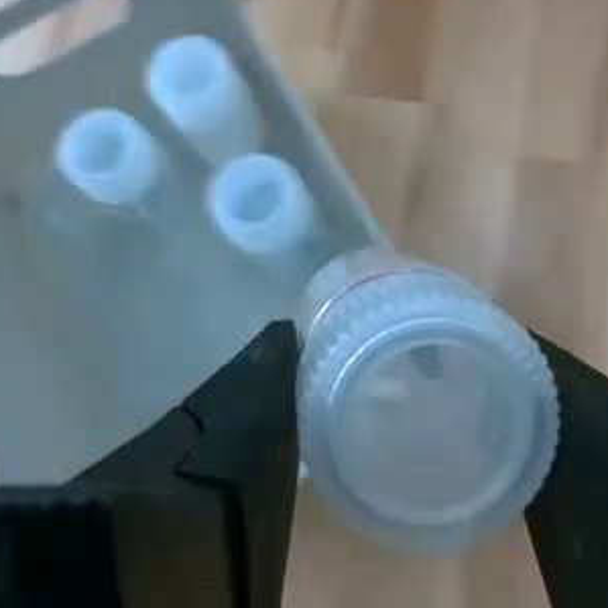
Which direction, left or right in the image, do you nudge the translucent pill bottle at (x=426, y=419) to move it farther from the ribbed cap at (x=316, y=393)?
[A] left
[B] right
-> B
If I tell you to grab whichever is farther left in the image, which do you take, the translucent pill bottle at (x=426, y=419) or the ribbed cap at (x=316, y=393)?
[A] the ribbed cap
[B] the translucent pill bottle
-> A
